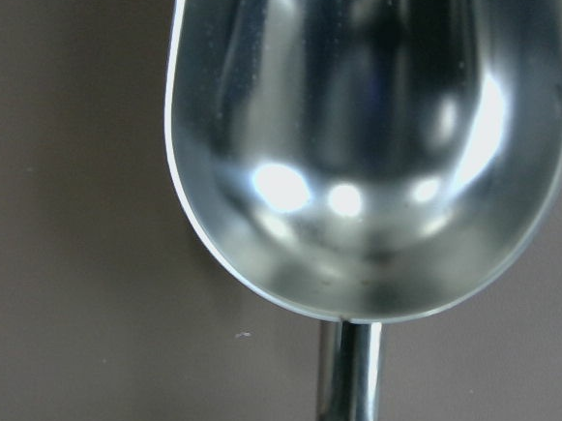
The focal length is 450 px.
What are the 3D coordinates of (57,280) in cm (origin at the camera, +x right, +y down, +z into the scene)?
(-8.6, 2.7, 17.3)

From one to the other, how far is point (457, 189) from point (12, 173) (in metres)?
0.148

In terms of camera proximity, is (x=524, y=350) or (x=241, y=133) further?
(x=524, y=350)

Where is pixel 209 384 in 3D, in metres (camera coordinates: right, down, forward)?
(-0.030, 0.073, 0.188)

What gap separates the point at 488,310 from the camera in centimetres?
17.1

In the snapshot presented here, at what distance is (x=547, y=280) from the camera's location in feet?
0.543

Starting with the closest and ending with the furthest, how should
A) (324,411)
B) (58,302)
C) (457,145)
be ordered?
(457,145) < (324,411) < (58,302)

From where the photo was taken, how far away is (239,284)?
0.560 ft

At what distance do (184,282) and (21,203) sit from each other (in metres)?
0.065

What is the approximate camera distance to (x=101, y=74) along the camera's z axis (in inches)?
5.75

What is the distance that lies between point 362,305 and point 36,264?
0.127m

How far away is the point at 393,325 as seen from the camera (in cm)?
17.5

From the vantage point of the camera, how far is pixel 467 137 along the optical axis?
0.124 m

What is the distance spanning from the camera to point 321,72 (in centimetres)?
12.6

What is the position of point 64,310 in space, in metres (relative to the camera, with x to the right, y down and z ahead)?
(-0.086, 0.039, 0.178)

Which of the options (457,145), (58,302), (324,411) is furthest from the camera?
(58,302)

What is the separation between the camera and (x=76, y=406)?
0.637ft

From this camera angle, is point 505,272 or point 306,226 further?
point 505,272

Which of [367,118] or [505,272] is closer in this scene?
[367,118]

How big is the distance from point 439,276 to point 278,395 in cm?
9.9

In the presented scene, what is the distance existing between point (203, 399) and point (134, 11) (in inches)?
5.96

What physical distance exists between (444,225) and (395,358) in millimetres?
79

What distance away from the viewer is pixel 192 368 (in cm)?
18.5
